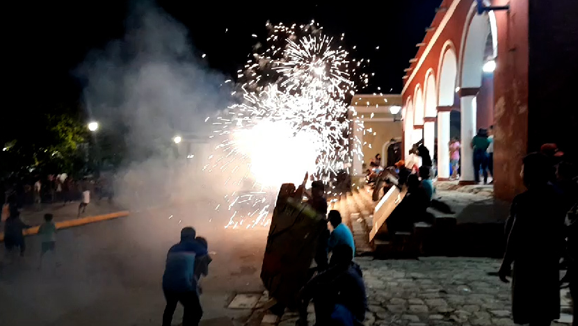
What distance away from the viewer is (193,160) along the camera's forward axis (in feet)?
86.6

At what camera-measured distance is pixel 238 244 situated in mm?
10795

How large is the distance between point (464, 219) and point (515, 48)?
350cm

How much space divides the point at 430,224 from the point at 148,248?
6062 mm

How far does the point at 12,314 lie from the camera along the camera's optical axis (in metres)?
5.38

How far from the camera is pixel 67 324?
11.3 ft

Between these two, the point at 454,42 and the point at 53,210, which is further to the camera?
the point at 53,210

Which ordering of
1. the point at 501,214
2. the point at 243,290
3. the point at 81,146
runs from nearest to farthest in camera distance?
the point at 243,290 < the point at 501,214 < the point at 81,146

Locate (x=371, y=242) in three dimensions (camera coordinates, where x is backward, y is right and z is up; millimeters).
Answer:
(-8901, 1598, -1530)

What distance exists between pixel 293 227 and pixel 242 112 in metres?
11.1

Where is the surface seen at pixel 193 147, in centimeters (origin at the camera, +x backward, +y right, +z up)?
(-2555, -531, 89)

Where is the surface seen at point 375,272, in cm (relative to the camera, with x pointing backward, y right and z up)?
(-729, 138, -174)

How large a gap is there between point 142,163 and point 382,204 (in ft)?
58.9

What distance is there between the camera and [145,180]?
24.2 metres

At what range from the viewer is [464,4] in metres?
11.8

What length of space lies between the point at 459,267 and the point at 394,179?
494 cm

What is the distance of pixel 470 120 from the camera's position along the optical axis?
12285 mm

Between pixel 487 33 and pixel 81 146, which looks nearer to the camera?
pixel 487 33

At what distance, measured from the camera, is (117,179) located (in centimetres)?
2408

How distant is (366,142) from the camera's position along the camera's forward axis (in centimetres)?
2540

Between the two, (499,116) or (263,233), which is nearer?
(499,116)

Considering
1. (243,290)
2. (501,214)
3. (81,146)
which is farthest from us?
(81,146)

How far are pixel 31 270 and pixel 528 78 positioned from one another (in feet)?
31.7
